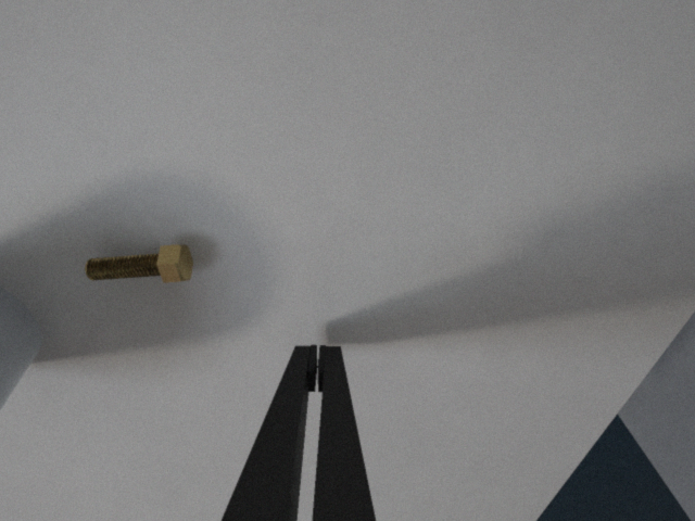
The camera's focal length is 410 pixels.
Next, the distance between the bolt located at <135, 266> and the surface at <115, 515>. 186 mm
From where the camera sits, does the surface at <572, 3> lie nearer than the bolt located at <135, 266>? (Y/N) Y
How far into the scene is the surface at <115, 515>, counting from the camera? 233 mm
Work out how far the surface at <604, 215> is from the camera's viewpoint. 139 mm
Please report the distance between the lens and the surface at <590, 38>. 112 mm
